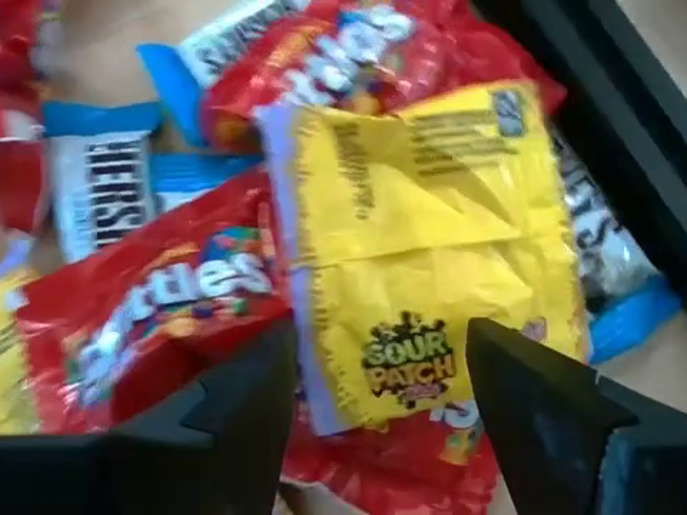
Prompt: Taking 20 centimeters as the threshold, is the yellow Sour Patch packet at pixel column 424, row 258 beyond it from the camera? True or false?
Response: False

Prompt: What's the z-distance of the spot at column 299, row 52 from the camera? Round it.
Response: 13 centimeters

Prompt: Not the pixel distance, the real one: how far is the spot at column 398, row 26 from the yellow Sour Patch packet at pixel column 424, row 258? Round it.
Response: 6 centimeters

Prompt: Estimate the distance from the camera to the spot at column 398, row 26. Round it.
Response: 13 centimeters

Prompt: Next, the distance between the spot at column 447, row 208 and the spot at column 447, row 361. Round it.
Response: 4 centimeters

